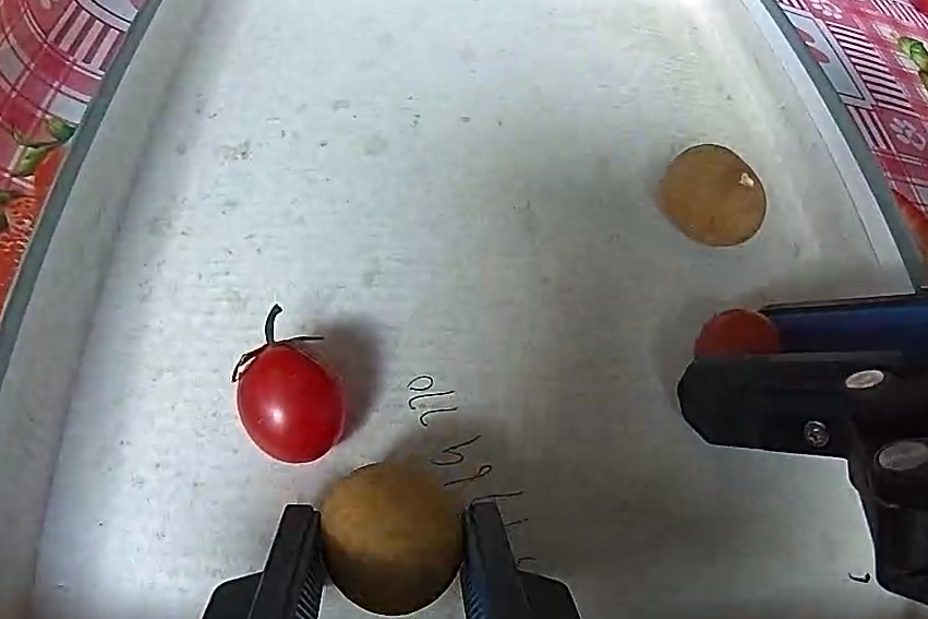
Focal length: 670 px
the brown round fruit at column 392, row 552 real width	2.4 cm
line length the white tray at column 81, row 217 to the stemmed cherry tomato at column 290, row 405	7.6 cm
